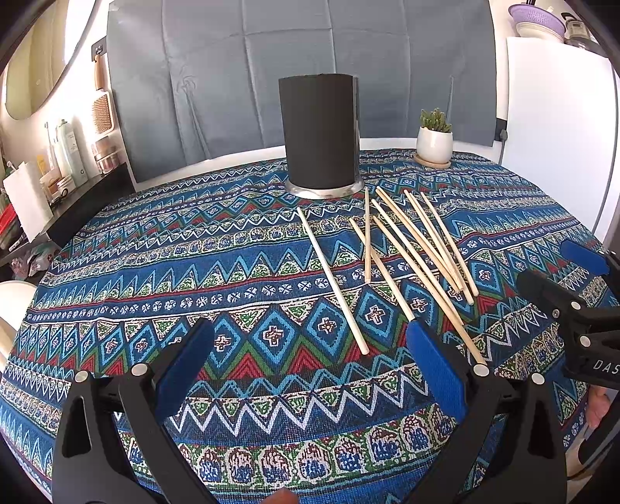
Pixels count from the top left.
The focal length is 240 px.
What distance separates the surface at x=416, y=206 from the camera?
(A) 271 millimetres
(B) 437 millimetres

A

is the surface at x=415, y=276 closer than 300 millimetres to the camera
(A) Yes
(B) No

A

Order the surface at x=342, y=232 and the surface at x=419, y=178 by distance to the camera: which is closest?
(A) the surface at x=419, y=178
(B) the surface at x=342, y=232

B

